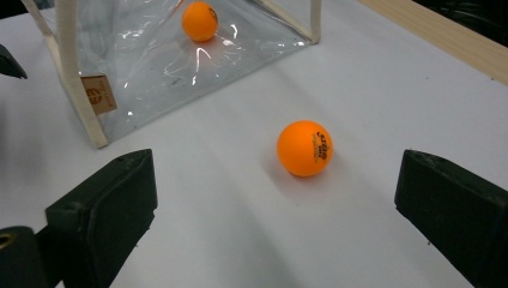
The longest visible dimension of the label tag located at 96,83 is 1.2 inches.
